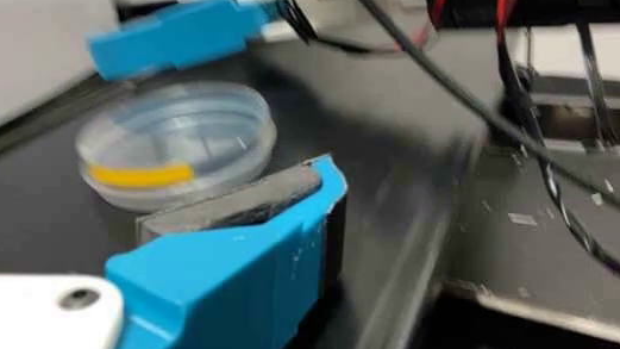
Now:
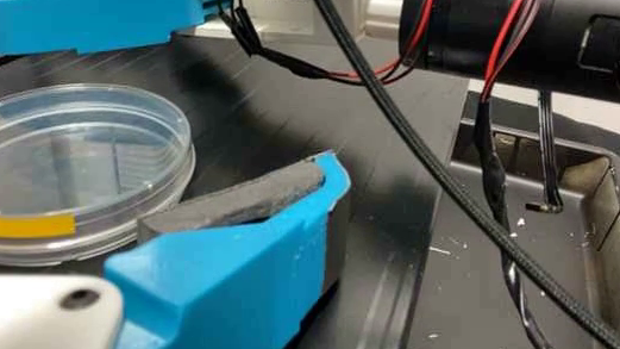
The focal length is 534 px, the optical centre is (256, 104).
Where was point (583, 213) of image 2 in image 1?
out of view
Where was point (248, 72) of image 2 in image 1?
[313, 66]
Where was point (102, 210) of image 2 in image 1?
[206, 160]
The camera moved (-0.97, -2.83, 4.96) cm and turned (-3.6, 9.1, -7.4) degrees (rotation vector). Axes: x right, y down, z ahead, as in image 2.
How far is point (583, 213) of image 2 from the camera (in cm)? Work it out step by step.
Same point in image 1: out of view, so can't triangulate
Depth by eye ≈ 45.0 cm
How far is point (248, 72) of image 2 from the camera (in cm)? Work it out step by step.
Same point in image 1: (313, 66)
Lens distortion: small
With the camera's turn undone = (313, 66) rotated by (3.6, -9.1, 7.4) degrees = (235, 35)
Parallax in y = 35 - 72 = -37 px
Pixels from centre = 35 - 104 = -69 px
Depth = (focal length × move down - pixels from centre × move ahead) / parallax = (534 × (-2.83) - (-69) × 4.96) / (-37) = (-1511.22 - (-342.24)) / (-37) = -1168.98 / (-37) = 31.6 cm
